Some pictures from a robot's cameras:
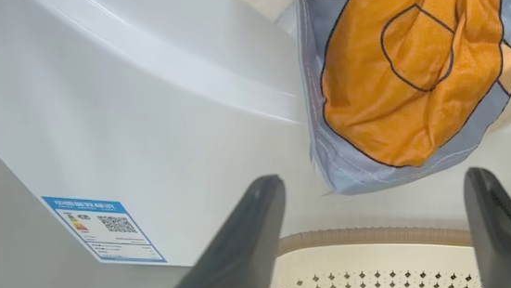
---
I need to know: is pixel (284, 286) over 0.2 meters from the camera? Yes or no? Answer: yes
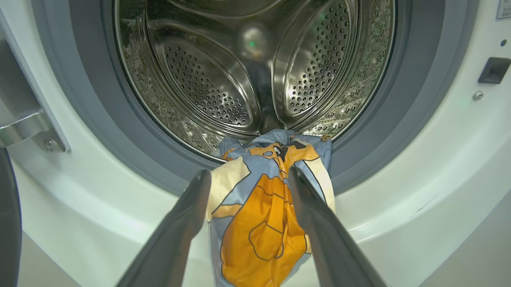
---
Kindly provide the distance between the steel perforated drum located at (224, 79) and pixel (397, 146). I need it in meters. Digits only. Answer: 0.405
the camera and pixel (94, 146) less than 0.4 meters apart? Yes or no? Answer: yes
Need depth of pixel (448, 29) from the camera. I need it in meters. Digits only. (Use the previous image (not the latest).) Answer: 0.187
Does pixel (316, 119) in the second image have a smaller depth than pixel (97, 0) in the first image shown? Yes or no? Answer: no
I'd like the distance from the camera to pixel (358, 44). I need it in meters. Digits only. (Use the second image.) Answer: 0.463
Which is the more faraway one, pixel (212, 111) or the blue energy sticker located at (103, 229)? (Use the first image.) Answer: blue energy sticker located at (103, 229)
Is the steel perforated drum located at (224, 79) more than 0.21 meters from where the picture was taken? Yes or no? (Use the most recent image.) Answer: yes
